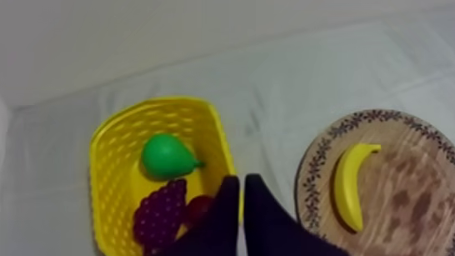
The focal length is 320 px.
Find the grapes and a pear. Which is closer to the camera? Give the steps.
Grapes: pixel (158, 216), depth ≈ 43.6 cm
Pear: pixel (167, 156), depth ≈ 48.2 cm
Comparison: 43.6 < 48.2
Answer: grapes
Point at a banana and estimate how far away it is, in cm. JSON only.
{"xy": [349, 187], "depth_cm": 44.2}
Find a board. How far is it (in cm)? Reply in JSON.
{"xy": [425, 203], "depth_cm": 43.4}
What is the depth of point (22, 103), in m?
0.65
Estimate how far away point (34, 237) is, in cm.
46.8
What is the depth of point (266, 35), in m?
0.69
